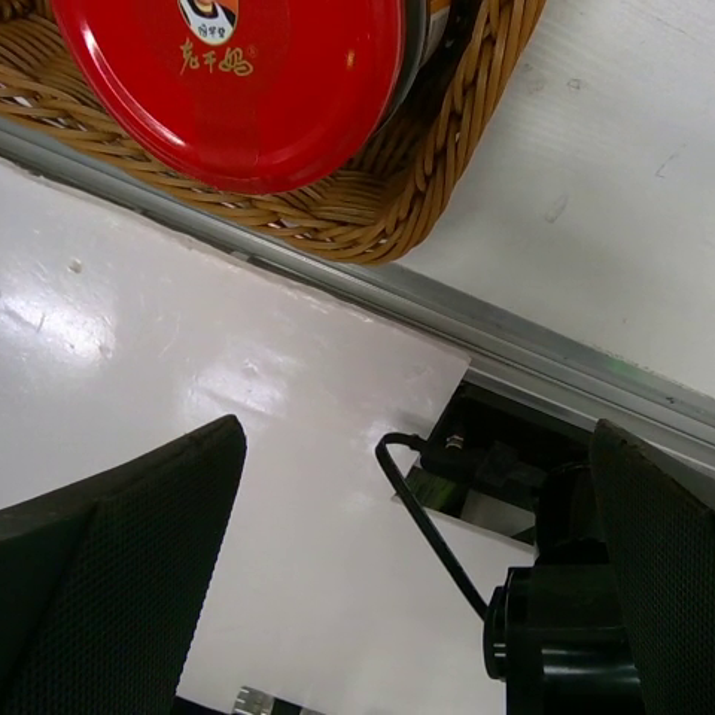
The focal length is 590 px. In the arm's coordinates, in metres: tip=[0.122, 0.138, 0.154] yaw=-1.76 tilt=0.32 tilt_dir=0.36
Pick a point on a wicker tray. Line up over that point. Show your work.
Wicker tray: at (371, 212)
Spot straight below the gripper: (482, 221)
Offset right in the picture ≈ -0.037 m
Offset up in the picture ≈ 0.019 m
Picture right, in the arm's axes = (cos(yaw), sin(yaw)) = (cos(-1.76), sin(-1.76)) = (-0.188, -0.982)
Picture up, in the arm's axes = (-sin(yaw), cos(yaw)) = (0.982, -0.188)
Move = offset right * picture right + offset up * picture up = -0.037 * (-0.188, -0.982) + 0.019 * (0.982, -0.188) = (0.026, 0.033) m
New position = tip + move = (0.122, 0.138) + (0.026, 0.033) = (0.148, 0.171) m
Distance to move = sqrt(0.026^2 + 0.033^2) = 0.042 m
Lined up before moving (within 0.02 m)? 0.042 >= 0.02, so no
